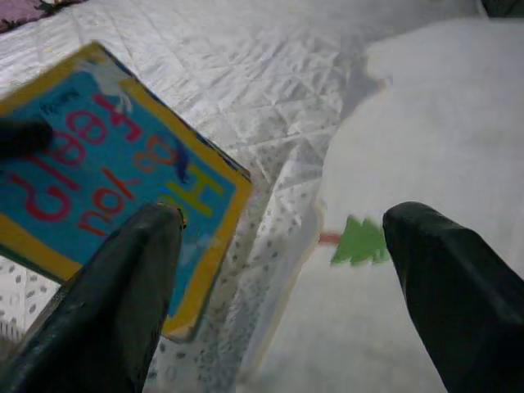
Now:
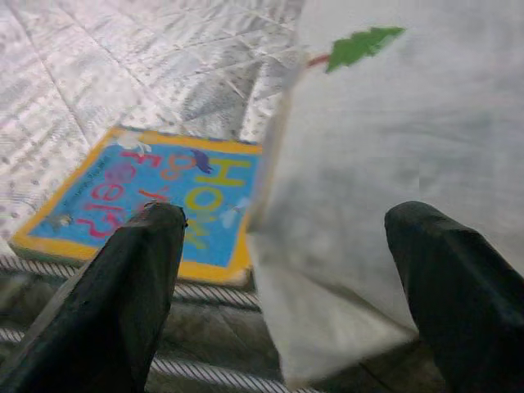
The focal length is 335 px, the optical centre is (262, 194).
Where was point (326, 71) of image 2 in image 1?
[332, 260]
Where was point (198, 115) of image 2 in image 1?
hidden
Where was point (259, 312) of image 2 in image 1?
out of view
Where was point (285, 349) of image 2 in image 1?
out of view
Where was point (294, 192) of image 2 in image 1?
[282, 372]
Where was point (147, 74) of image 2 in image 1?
hidden
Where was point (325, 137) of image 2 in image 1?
[317, 336]
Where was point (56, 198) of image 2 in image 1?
hidden
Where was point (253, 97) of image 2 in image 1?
[278, 184]
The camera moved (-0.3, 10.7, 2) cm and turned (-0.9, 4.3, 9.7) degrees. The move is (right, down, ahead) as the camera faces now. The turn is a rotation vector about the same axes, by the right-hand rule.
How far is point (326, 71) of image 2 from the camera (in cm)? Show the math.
Match in image 1: (332, 260)
Lens distortion: small
Corrected for the turn = (332, 260) rotated by (0.9, -4.3, -9.7) degrees = (316, 243)
Disparity in y = 243 - 71 = 172 px
Pixels from centre = 243 - 194 = 49 px
Depth = (focal length * move down - pixels from centre * move ahead) / disparity = (335 * 10.7 - 49 * 2) / 172 = (3584.5 - 98) / 172 = 3486.5 / 172 = 20.3 cm
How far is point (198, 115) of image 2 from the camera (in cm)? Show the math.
Match in image 1: hidden, so can't triangulate
Depth ~ 40.8 cm
